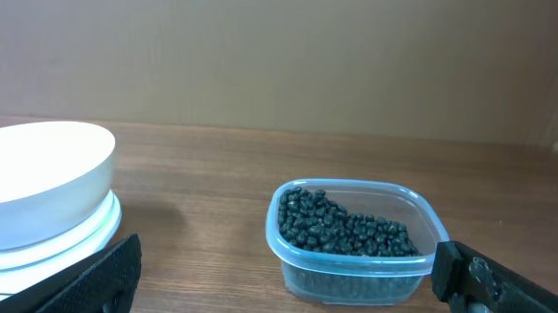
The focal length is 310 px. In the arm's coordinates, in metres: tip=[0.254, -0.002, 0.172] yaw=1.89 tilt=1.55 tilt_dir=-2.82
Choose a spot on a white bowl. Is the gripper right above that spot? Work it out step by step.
White bowl: at (51, 156)
Going straight down, the gripper lands: below the picture
Gap right in the picture ≈ -0.284 m
Gap up in the picture ≈ 0.251 m
Picture right, in the arm's axes = (cos(yaw), sin(yaw)) = (cos(1.89), sin(1.89)) = (-0.314, 0.949)
Picture up, in the arm's axes = (-sin(yaw), cos(yaw)) = (-0.949, -0.314)
Move = gap right * picture right + gap up * picture up = -0.284 * (-0.314, 0.949) + 0.251 * (-0.949, -0.314) = (-0.149, -0.348) m
Goal = tip + move = (0.254, -0.002) + (-0.149, -0.348) = (0.105, -0.350) m
Distance to move = sqrt((-0.149)^2 + (-0.348)^2) = 0.379 m
Lined up (within 0.02 m)? 0.379 >= 0.02, so no
